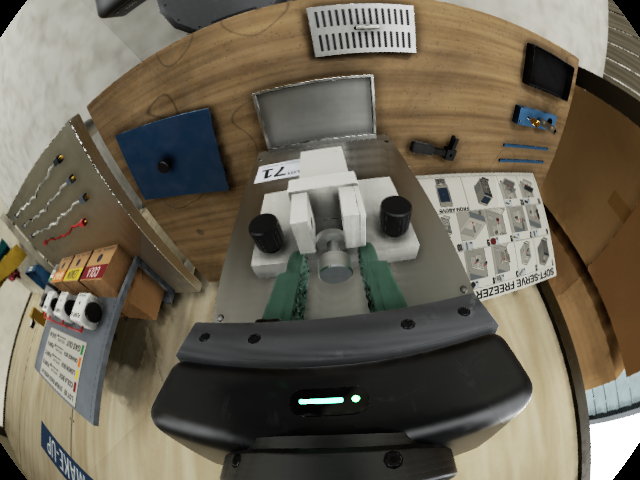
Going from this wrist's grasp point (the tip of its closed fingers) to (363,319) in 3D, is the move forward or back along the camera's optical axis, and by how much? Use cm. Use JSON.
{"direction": "back", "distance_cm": 9.2}

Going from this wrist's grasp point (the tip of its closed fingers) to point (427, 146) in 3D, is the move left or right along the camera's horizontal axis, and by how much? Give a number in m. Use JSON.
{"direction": "right", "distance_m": 0.209}

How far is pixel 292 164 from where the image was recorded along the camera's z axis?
13.40 inches

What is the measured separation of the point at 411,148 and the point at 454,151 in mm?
103

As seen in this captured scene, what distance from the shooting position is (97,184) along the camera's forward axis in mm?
370

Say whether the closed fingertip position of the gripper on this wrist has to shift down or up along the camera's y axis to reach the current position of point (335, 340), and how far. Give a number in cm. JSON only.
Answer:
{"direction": "down", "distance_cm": 1.7}

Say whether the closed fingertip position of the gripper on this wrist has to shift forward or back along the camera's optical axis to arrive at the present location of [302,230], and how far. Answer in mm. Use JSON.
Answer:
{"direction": "back", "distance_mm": 36}

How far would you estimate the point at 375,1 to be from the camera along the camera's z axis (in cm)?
20.8

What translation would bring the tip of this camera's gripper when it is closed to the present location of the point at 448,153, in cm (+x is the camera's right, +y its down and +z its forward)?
(26.4, -19.8, 24.5)

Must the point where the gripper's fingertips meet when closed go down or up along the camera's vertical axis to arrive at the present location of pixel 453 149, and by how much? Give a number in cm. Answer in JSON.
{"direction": "up", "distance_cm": 20.5}

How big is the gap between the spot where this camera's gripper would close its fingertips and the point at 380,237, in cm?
5.7

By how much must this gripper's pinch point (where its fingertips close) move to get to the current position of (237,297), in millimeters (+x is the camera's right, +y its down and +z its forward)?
(-87, 40, 37)

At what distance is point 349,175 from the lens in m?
0.141

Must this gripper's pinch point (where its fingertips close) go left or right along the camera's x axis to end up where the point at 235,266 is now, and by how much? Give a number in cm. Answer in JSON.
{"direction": "left", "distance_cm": 9.7}

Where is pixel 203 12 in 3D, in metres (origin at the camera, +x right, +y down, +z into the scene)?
(-0.399, -0.780, 0.424)

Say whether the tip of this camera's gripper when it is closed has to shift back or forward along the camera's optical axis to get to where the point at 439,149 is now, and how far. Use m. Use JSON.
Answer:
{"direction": "forward", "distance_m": 0.244}

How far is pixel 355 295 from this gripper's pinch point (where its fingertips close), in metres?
0.045

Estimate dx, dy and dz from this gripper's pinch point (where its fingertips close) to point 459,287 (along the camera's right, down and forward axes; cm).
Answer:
(11.3, 2.8, 0.8)
